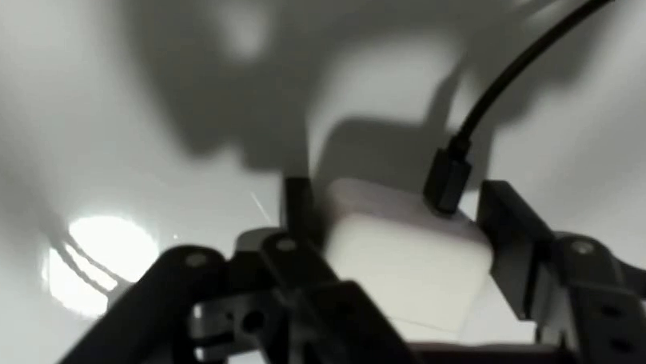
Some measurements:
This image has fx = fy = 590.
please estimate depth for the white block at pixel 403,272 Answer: 6.1in or so.
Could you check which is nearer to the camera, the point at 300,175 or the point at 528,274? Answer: That's the point at 528,274.
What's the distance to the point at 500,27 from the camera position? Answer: Depth: 6.7in.
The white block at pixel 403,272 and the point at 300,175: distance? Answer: 1.6in or so.
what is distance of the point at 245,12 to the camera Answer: The point at 245,12 sits about 5.9in away.
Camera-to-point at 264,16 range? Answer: The camera is 6.0in from the point at 264,16.
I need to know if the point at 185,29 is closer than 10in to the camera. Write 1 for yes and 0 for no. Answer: 1
